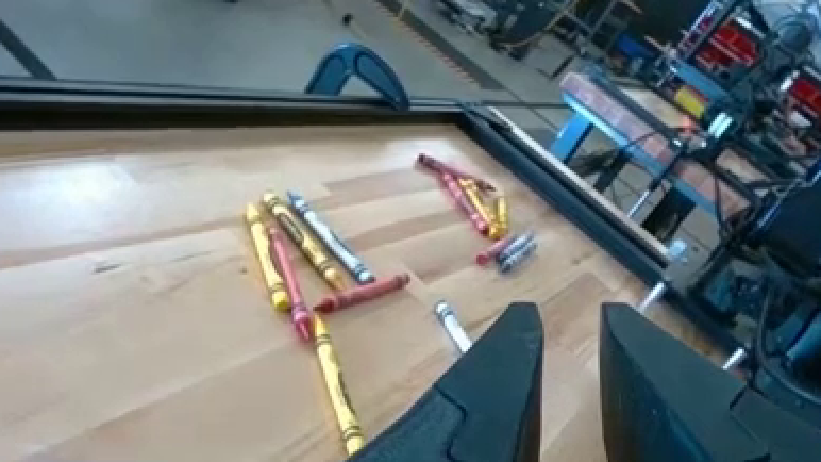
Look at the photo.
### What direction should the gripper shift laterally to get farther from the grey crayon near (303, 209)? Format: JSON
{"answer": "right"}

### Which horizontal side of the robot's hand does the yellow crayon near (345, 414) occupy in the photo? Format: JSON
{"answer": "left"}

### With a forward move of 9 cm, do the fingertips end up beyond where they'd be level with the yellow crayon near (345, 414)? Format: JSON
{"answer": false}

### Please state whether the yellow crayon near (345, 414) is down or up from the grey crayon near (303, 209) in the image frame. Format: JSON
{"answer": "down"}

